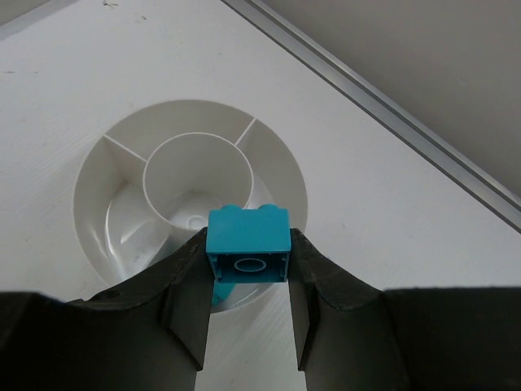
Tell me how much farther the gripper must advance to line up with the round white dish at pixel column 122, row 159. [metres] No need to be exact. 0.09 m
I want to know the distance between the gripper fingertips and the teal brick at pixel column 248, row 242. [metres] No need to be exact. 0.03 m
I'm aiming for the round white dish at pixel column 122, row 159: left or right from here? left
